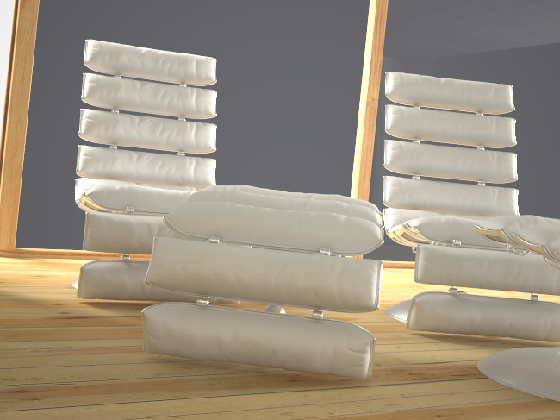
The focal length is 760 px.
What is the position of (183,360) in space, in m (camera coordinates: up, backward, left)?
(-0.37, -1.92, 0.24)

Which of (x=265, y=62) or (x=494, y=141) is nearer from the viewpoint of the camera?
(x=494, y=141)

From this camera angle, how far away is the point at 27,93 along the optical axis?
3.39 meters

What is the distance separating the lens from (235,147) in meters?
3.92

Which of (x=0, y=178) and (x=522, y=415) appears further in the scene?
(x=0, y=178)

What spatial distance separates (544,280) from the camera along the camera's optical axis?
2.47 meters

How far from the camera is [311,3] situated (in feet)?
13.3

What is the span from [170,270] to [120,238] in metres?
0.68

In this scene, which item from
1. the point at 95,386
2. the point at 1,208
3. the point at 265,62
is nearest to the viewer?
the point at 95,386

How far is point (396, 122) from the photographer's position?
10.3 feet

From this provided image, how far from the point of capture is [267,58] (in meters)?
3.96

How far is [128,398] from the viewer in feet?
5.19

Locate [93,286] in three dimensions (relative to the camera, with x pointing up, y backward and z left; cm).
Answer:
(-25, -250, 60)

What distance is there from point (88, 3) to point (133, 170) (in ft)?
3.05

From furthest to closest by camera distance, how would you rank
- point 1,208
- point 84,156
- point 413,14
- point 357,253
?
1. point 413,14
2. point 1,208
3. point 84,156
4. point 357,253

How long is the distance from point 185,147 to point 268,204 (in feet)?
3.95

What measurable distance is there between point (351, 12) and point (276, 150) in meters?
0.89

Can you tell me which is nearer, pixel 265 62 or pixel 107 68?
pixel 107 68

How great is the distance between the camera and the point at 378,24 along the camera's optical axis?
4.25 metres

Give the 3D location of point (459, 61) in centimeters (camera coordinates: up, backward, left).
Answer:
(90, -458, -109)

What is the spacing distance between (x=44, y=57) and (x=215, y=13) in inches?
34.5

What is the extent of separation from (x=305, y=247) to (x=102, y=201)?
0.91m

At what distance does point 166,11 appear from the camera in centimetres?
368
